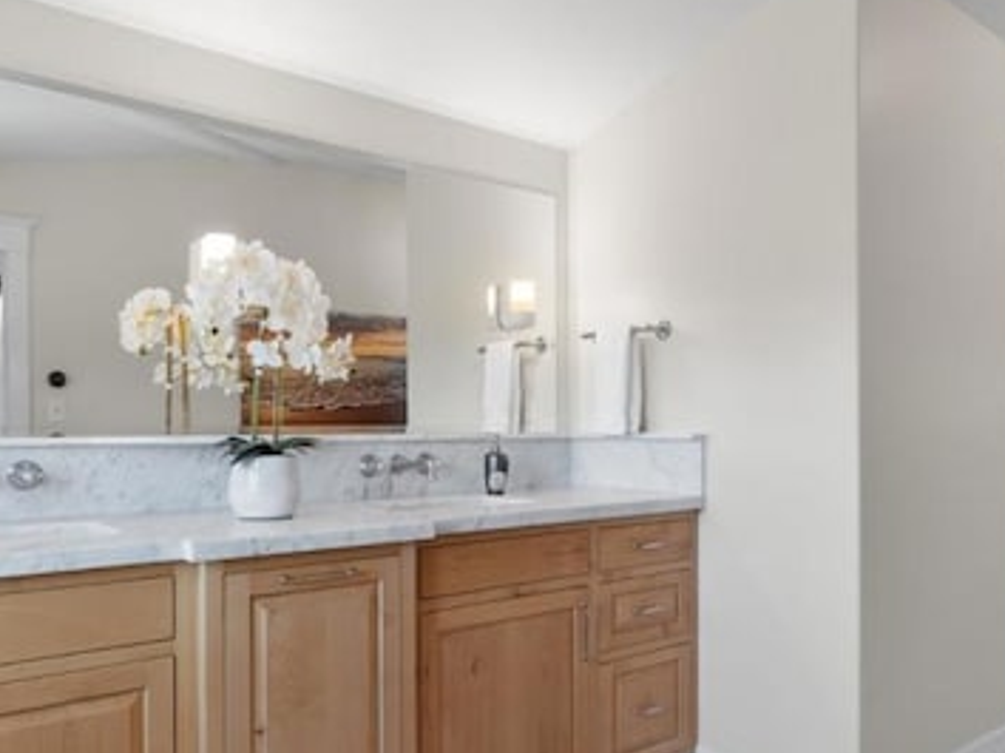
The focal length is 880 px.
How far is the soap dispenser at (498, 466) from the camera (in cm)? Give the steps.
Opposite edges: (496, 437), (496, 496)
Real span: about 19.4 cm
Apparent span = 496 - 437 = 59 px
Depth = focal length * real span / apparent span = 880 * 19.4 / 59 = 289.4 cm
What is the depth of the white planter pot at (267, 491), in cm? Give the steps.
Opposite edges: (226, 487), (299, 487)
Real span: about 17.0 cm
Apparent span = 299 - 226 = 73 px
Depth = focal length * real span / apparent span = 880 * 17.0 / 73 = 204.9 cm
